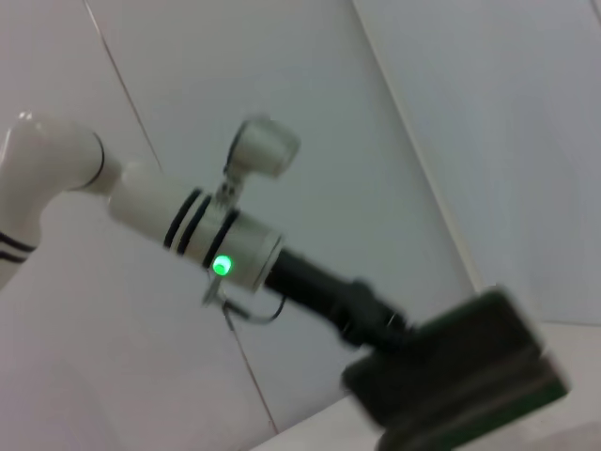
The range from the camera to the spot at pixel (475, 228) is 0.831m.
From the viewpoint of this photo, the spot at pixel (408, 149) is 0.890m away.
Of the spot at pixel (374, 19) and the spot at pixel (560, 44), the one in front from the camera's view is the spot at pixel (560, 44).
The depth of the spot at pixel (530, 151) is 0.672m.
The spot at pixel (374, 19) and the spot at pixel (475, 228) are 0.345m apart.
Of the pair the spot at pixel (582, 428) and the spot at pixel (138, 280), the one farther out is the spot at pixel (138, 280).
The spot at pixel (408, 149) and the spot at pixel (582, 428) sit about 0.511m from each other.
